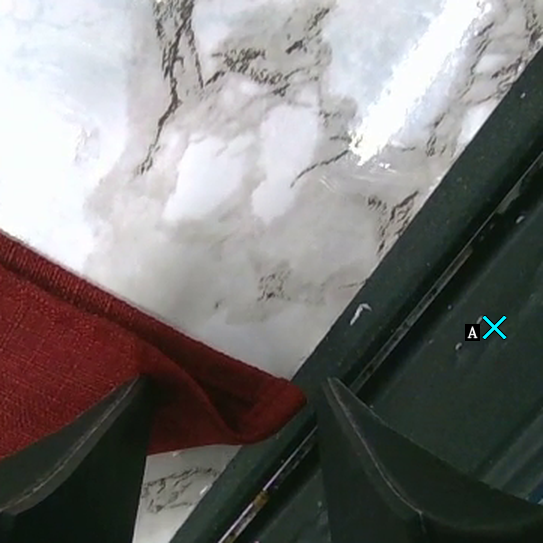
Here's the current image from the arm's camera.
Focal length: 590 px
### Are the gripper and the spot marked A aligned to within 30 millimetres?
no

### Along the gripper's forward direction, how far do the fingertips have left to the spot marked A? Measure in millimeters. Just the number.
18

